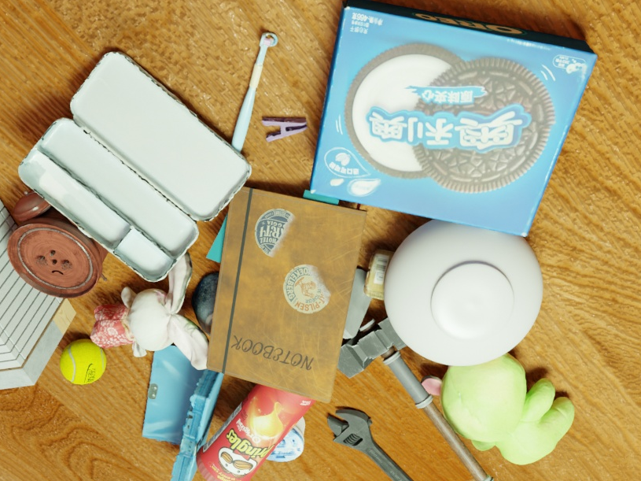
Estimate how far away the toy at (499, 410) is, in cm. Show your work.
Opposite edges: (446, 370), (557, 444)
True size ≈ 17.5 cm
Apparent size = sqrt((557 - 446)^2 + (444 - 370)^2) = 133 px
Focal length ≈ 720 px
Distance = focal length * true size / apparent size = 720 * 17.5 / 133 = 94.7 cm
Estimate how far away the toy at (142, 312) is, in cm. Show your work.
Opposite edges: (90, 337), (206, 338)
True size ≈ 15.5 cm
Apparent size = sqrt((206 - 90)^2 + (338 - 337)^2) = 116 px
Distance = focal length * true size / apparent size = 720 * 15.5 / 116 = 96.2 cm
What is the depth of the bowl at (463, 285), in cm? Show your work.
Opposite edges: (383, 291), (543, 291)
True size ≈ 17.6 cm
Apparent size = 543 - 383 = 160 px
Distance = focal length * true size / apparent size = 720 * 17.6 / 160 = 79.2 cm
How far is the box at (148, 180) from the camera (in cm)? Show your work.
Opposite edges: (74, 93), (217, 215)
True size ≈ 21.1 cm
Apparent size = sqrt((217 - 74)^2 + (215 - 93)^2) = 188 px
Distance = focal length * true size / apparent size = 720 * 21.1 / 188 = 80.8 cm
